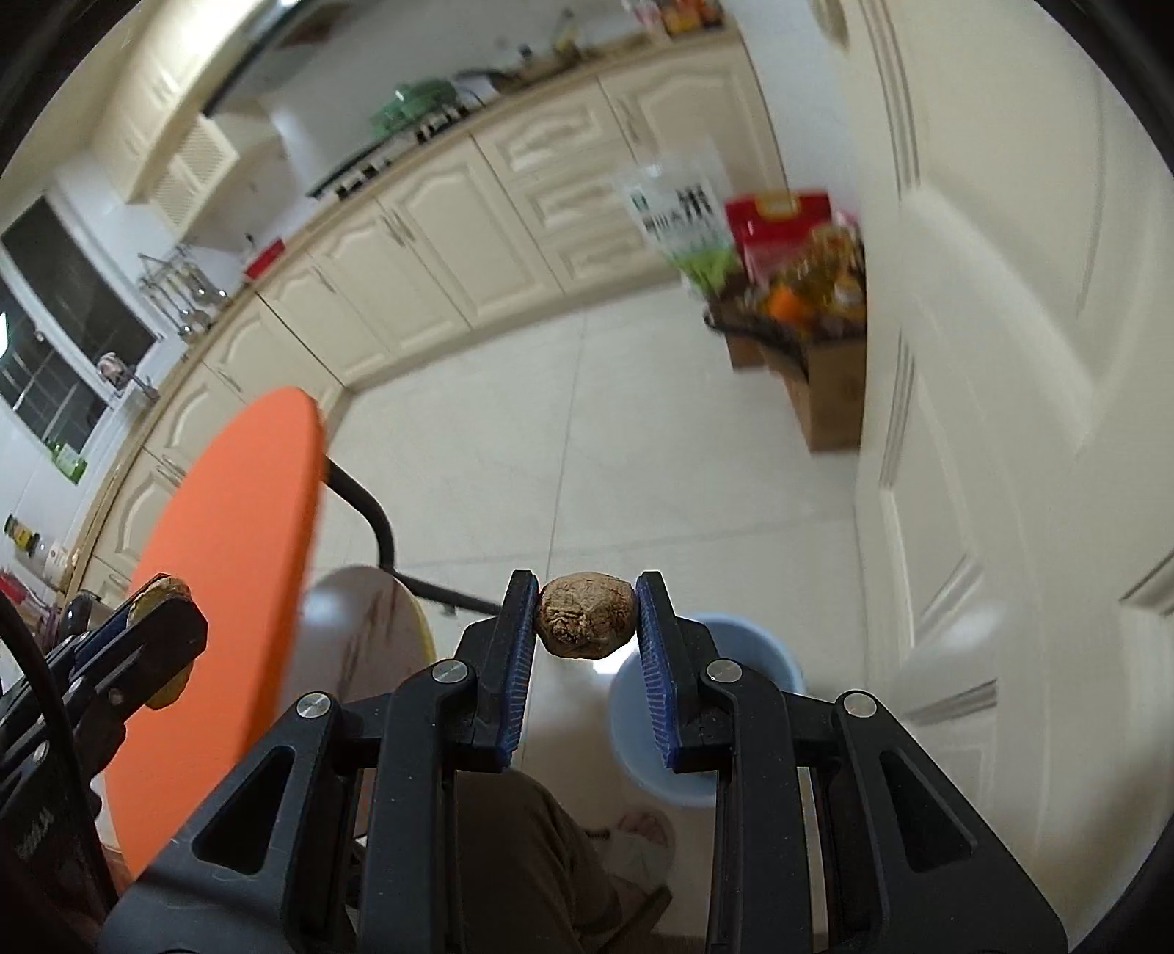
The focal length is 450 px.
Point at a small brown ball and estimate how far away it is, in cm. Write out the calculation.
Position in the image: (585, 617)
Edge pixels: (536, 615), (636, 615)
Apparent span = 636 - 536 = 100 px
Real span: about 2.5 cm
Depth = focal length * real span / apparent span = 450 * 2.5 / 100 = 11.2 cm
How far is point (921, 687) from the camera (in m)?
0.342
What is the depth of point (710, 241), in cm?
113.9
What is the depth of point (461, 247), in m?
1.361
